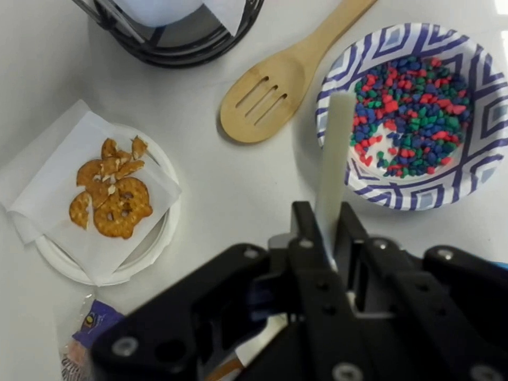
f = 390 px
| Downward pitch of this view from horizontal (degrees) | 81 deg |
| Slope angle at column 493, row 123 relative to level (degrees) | 58 deg |
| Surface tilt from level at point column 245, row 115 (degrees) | 9 deg |
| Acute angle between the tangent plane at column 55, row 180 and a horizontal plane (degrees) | 26 deg |
